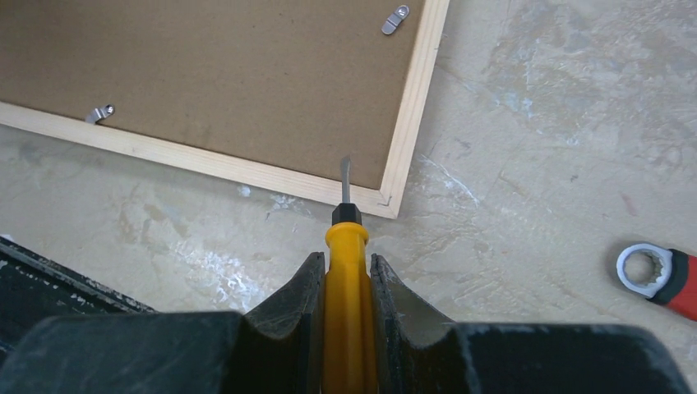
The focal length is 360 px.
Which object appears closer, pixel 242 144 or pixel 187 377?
pixel 187 377

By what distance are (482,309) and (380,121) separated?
0.453 ft

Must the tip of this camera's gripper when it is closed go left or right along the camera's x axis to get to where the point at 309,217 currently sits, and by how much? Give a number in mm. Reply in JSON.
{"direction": "left", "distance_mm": 30}

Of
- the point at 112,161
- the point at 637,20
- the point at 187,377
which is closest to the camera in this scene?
the point at 187,377

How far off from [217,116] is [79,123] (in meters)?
0.10

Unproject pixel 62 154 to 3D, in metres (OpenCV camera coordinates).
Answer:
(-0.228, -0.037, 0.274)

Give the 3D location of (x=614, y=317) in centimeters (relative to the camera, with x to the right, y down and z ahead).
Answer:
(16.1, 7.2, 22.0)

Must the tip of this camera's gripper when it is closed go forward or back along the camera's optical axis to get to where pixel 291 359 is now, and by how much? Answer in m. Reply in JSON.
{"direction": "back", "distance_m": 0.094}

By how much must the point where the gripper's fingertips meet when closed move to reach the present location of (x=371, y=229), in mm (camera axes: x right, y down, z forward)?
(13, -8, 93)

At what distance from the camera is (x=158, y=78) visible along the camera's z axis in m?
0.25

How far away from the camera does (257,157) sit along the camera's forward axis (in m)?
0.24

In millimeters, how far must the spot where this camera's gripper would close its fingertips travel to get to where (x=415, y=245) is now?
98

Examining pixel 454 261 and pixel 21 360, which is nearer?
pixel 21 360

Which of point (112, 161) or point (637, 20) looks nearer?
point (637, 20)

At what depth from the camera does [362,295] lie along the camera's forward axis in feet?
0.41

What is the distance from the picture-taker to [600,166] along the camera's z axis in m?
0.22

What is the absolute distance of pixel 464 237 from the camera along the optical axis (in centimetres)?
23.2

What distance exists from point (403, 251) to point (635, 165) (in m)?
0.15

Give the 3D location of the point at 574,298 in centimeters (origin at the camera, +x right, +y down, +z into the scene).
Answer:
(13.8, 6.1, 22.3)

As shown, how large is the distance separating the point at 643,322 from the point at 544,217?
87 millimetres

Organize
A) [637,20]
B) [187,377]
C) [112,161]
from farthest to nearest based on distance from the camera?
1. [112,161]
2. [637,20]
3. [187,377]

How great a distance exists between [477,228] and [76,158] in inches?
11.91

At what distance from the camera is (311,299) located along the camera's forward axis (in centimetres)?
9.4

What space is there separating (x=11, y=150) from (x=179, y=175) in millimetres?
148

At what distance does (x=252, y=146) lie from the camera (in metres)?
0.24

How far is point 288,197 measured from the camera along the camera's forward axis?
0.25 metres

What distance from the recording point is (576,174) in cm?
22.4
